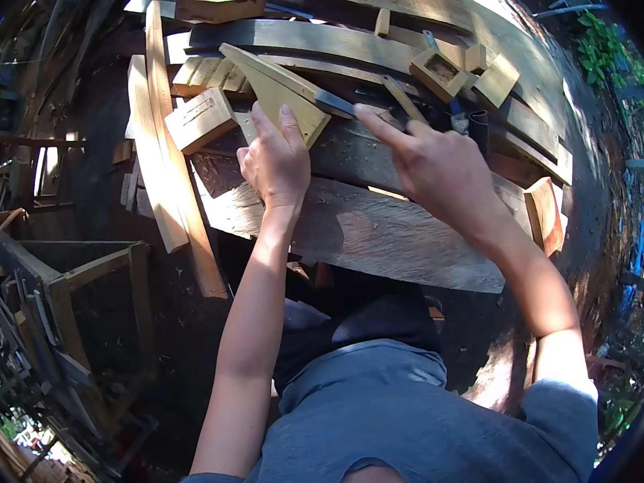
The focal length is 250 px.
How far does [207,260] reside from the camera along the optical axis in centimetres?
33.8

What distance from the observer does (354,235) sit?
14.10 inches

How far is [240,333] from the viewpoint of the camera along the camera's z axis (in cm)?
23.9

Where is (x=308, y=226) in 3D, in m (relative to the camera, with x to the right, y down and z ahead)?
(-0.020, -0.022, 0.358)

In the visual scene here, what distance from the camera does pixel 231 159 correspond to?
33.8 cm

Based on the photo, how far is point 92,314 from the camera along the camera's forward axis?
3.673 feet

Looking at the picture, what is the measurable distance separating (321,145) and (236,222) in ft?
0.555

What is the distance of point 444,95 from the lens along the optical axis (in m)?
0.304

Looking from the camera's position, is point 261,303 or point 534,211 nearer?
point 261,303

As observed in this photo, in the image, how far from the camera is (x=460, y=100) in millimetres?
314

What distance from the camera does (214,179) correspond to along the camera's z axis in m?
0.345

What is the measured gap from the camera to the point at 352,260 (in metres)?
0.365

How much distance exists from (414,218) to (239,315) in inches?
10.94

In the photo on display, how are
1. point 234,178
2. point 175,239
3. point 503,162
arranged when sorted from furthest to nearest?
point 503,162
point 234,178
point 175,239

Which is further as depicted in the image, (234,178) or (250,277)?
(234,178)

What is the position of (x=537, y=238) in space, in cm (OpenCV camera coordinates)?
(41.2, -0.5, 33.6)

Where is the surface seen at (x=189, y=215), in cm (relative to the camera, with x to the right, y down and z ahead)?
(-19.2, -3.9, 32.1)

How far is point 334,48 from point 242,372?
0.463 meters

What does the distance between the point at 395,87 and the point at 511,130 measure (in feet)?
0.799

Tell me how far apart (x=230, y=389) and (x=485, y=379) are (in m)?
1.779

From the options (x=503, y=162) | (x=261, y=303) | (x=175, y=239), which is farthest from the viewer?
(x=503, y=162)

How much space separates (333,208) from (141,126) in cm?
34.5

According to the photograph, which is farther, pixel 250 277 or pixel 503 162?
pixel 503 162
